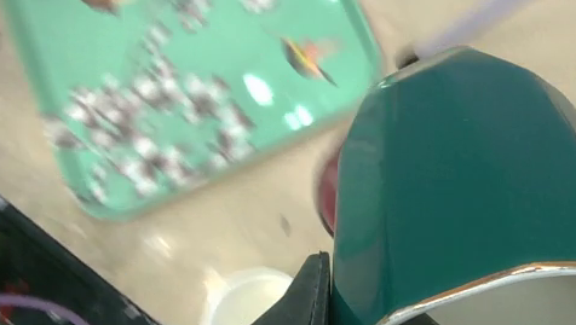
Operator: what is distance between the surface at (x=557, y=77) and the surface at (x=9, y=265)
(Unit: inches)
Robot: 20.2 inches
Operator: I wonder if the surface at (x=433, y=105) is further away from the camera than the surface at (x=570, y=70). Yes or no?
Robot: No
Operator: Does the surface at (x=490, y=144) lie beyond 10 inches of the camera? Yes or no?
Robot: No
